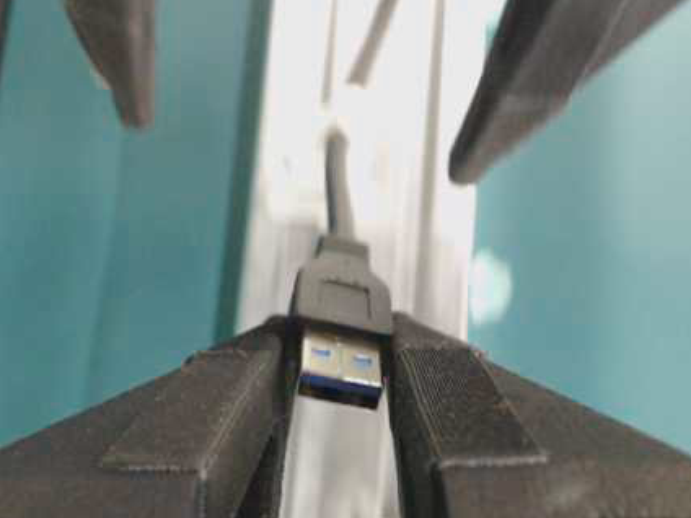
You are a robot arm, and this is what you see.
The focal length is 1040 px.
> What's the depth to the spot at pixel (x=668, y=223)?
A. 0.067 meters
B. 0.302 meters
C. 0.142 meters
B. 0.302 meters
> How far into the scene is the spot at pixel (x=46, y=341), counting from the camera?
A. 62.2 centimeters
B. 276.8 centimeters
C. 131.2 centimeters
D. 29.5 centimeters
D. 29.5 centimeters
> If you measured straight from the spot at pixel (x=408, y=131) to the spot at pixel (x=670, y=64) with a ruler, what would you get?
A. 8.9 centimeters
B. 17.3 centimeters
A. 8.9 centimeters
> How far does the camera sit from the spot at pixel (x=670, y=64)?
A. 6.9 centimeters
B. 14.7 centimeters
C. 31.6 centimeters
C. 31.6 centimeters
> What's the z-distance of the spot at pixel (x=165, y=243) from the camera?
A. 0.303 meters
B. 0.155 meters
A. 0.303 meters
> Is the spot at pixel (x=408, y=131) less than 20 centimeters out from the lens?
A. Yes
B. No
B. No
